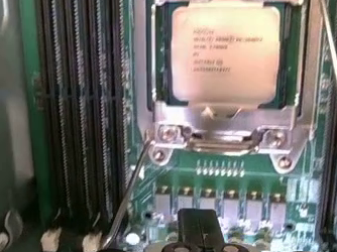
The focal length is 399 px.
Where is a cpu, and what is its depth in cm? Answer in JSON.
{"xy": [222, 53], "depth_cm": 15.9}
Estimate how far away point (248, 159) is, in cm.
17.7
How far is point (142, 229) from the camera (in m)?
0.195
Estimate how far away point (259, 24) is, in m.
0.154
